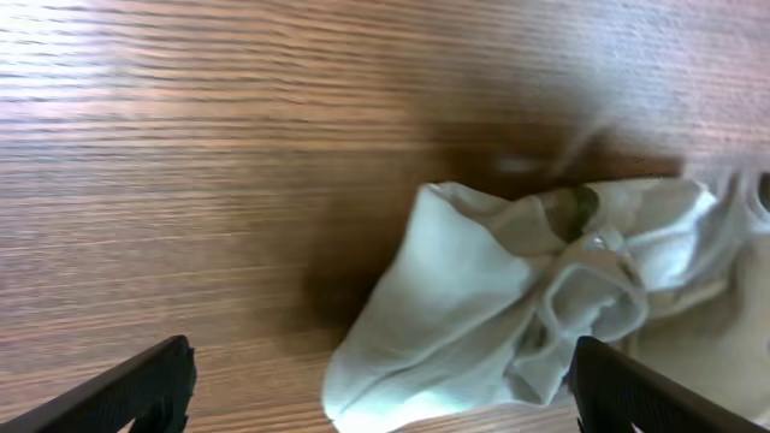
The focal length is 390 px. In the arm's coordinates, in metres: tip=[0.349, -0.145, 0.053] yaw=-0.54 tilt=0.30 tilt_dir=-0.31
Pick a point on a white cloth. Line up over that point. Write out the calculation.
White cloth: pixel (525, 274)
Spot straight below the gripper: (336, 241)
Offset right in the image ~ 0.061 m
Offset up in the image ~ -0.004 m
Image right, in the arm's axes = (cos(yaw), sin(yaw)) = (cos(-0.54), sin(-0.54)) = (0.858, -0.514)
Image up, in the arm's axes = (-sin(yaw), cos(yaw)) = (0.514, 0.858)
Move = offset right * image right + offset up * image up = 0.061 * (0.858, -0.514) + (-0.004) * (0.514, 0.858) = (0.050, -0.035) m
New position = tip + move = (0.349, -0.145) + (0.050, -0.035) = (0.399, -0.180) m
Length of the move = sqrt(0.050**2 + (-0.035)**2) = 0.061 m
Lined up to begin with (within 0.02 m)? 0.061 >= 0.02, so no
